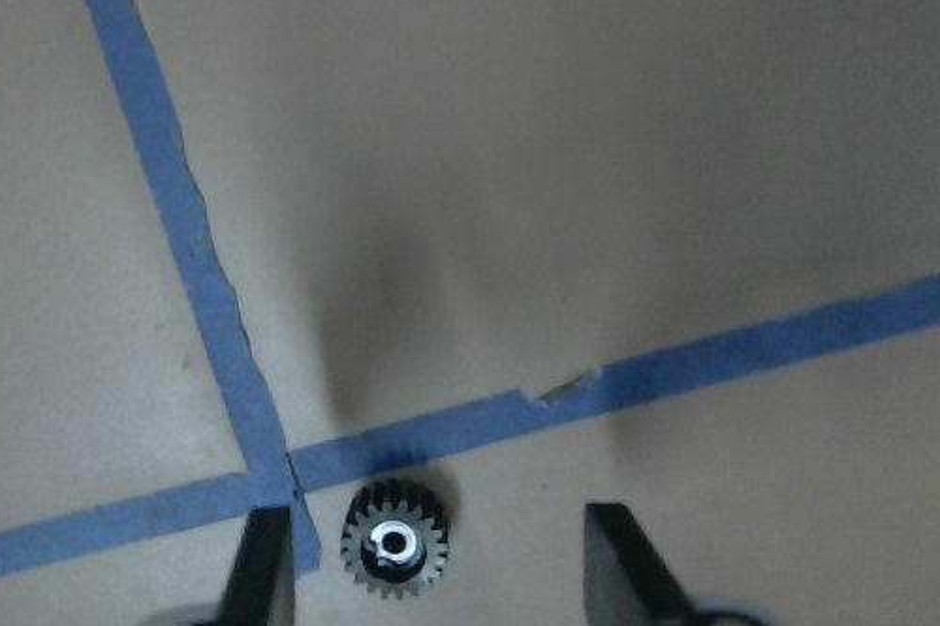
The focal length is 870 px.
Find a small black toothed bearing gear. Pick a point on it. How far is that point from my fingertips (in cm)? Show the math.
Where the fingertips would meet: pixel (438, 558), depth: about 16.0 cm
Small black toothed bearing gear: pixel (395, 527), depth: about 17.6 cm
Ahead = object depth - fingertip depth = 17.6 - 16.0 = 1.6 cm
Right of the fingertips: about -0.8 cm
Down from the fingertips: about 0.0 cm
Total distance = sqrt(ahead^2 + right^2 + down^2) = sqrt(1.6^2 + (-0.8)^2 + 0.0^2) = 1.8 cm
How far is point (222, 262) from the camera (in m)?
0.18
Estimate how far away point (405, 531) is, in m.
0.18
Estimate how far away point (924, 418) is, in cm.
17.2
